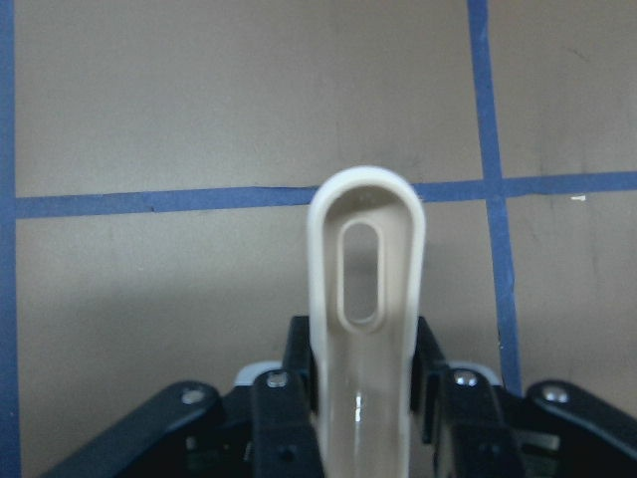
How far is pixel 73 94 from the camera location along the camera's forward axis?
23.1 cm

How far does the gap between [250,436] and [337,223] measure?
6.9cm

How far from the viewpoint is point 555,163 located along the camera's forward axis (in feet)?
0.776

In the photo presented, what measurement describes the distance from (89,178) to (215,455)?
17.1 cm

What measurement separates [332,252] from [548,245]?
14.0cm

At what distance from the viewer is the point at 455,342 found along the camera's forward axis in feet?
0.737

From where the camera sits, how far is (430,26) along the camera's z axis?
242mm

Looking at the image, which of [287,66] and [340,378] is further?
[287,66]

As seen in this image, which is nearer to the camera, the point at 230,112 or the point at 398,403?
the point at 398,403

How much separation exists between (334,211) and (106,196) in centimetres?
14.0

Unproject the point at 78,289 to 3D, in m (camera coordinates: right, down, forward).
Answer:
(-0.117, 0.025, 0.220)

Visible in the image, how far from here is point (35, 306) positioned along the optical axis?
218mm

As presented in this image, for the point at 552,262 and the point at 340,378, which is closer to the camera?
the point at 340,378

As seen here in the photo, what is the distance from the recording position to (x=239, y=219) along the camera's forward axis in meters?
0.228

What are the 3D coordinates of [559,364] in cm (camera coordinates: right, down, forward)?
(11.7, 6.3, 22.7)

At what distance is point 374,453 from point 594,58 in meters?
0.229

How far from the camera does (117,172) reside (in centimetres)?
22.7

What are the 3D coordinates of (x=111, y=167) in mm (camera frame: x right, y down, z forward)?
(-104, -34, 227)

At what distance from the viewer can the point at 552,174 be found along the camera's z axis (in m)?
0.236

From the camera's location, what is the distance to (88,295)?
22.0 centimetres

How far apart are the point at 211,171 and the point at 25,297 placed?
10.6 centimetres
